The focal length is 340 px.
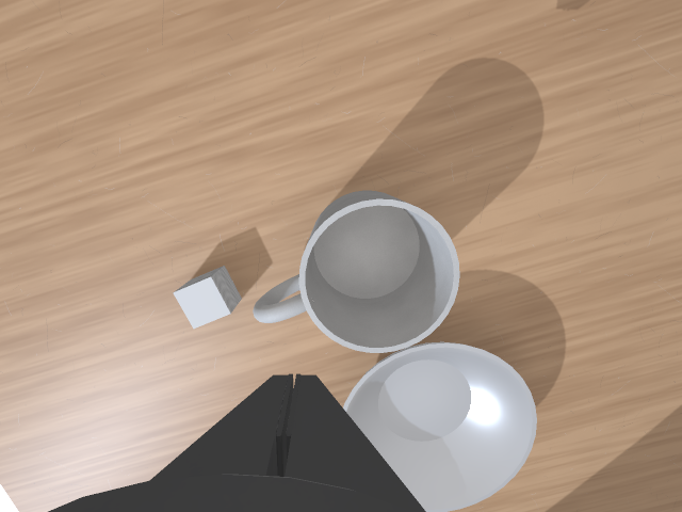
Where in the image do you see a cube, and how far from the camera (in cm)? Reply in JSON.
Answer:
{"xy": [208, 297], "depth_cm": 22.1}

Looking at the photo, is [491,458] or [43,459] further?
[43,459]

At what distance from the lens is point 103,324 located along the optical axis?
25.4cm

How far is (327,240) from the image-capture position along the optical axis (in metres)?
0.24

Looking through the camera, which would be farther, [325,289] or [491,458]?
[491,458]

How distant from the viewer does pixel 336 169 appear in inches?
9.04

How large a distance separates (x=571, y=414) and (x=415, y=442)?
0.422 feet

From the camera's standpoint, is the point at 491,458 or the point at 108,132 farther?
the point at 491,458

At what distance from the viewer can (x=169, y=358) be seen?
0.26 metres

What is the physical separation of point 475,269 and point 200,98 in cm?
21.7

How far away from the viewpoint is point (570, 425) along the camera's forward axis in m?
0.28

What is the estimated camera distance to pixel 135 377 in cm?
26.4

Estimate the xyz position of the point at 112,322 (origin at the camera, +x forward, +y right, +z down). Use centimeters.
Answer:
(25.3, -16.8, 4.9)

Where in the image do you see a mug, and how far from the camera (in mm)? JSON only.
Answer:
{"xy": [371, 275], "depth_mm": 244}

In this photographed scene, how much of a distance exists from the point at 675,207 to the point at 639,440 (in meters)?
0.19

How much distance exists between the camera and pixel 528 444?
239mm

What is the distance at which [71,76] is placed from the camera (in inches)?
8.42

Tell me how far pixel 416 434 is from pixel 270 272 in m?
0.17

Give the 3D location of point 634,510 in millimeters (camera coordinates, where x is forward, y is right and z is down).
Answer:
(303, 258, 223)

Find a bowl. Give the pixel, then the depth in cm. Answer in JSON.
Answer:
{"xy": [447, 421], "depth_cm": 27.3}
